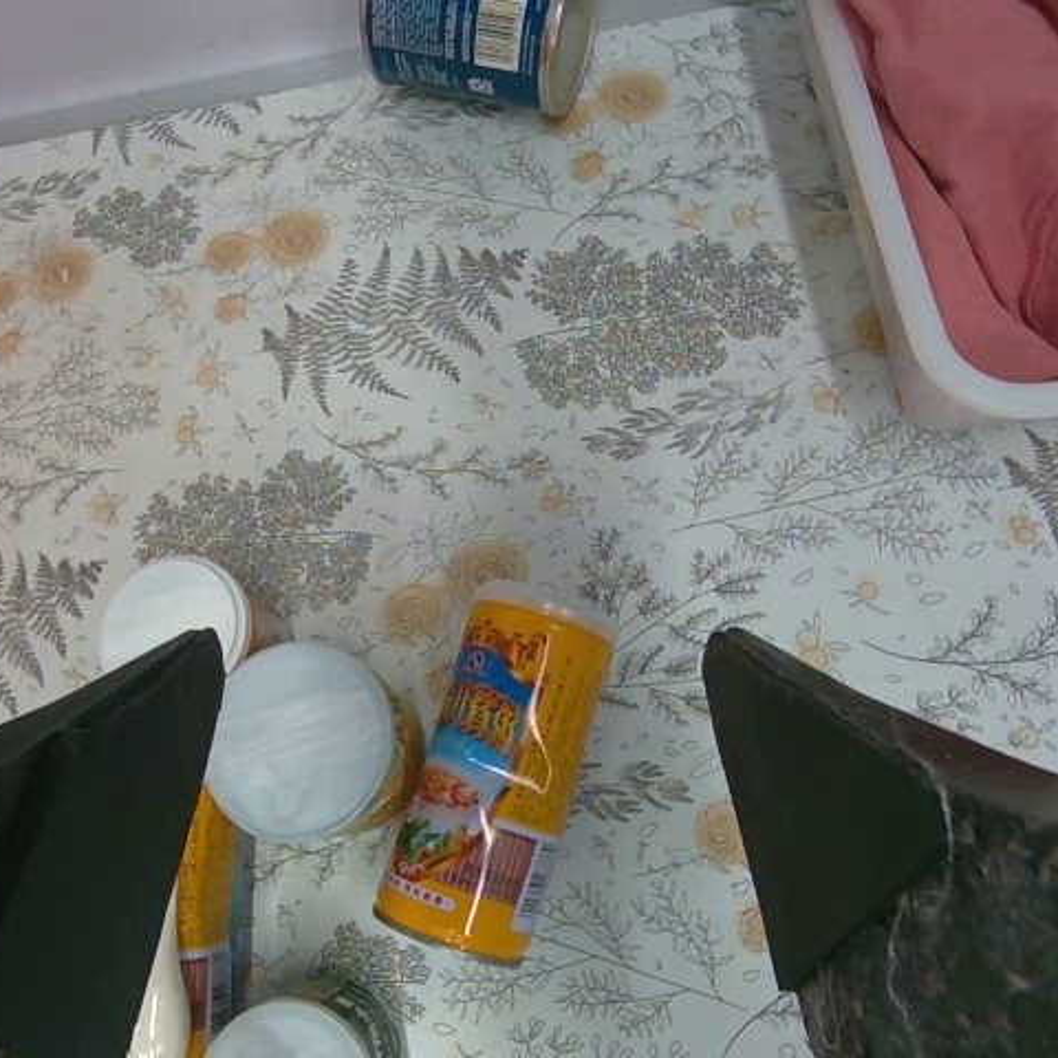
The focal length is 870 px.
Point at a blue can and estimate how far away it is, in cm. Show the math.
Pixel: (516, 54)
Edge pixels: (366, 59), (587, 59)
Span in pixels = 587 - 366 = 221 px
Actual span: about 12.4 cm
Distance from the camera = focal length * actual span / span in pixels = 870 * 12.4 / 221 = 48.8 cm
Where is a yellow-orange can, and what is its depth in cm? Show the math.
Pixel: (463, 887)
Edge pixels: (445, 945), (559, 597)
Span in pixels = sqrt((559 - 445)^2 + (945 - 597)^2) = 366 px
Actual span: about 14.0 cm
Distance from the camera = focal length * actual span / span in pixels = 870 * 14.0 / 366 = 33.3 cm
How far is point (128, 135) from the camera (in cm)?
54.9
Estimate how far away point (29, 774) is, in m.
0.086
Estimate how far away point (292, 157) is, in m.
0.526
